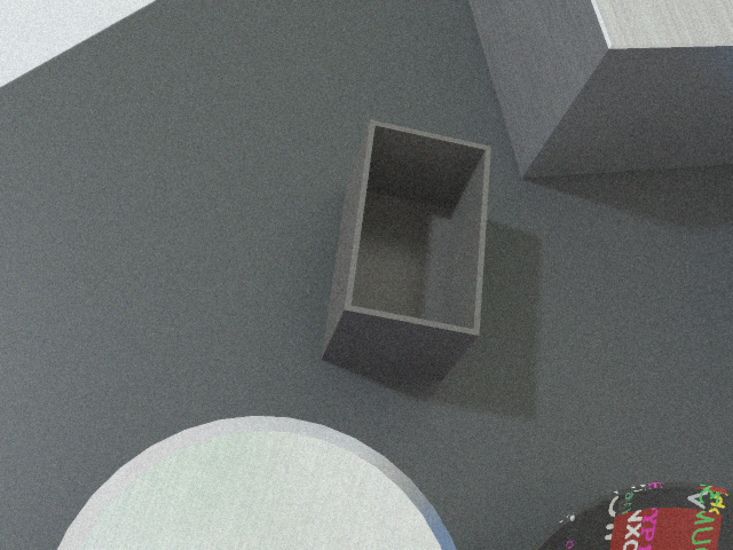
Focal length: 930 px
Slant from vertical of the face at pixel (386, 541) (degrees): 90
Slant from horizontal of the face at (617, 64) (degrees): 90
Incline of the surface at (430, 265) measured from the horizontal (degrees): 0
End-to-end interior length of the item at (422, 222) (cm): 6.2
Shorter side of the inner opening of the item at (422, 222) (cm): 3.6
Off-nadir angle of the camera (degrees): 28
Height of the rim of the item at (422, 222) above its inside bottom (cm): 3.8
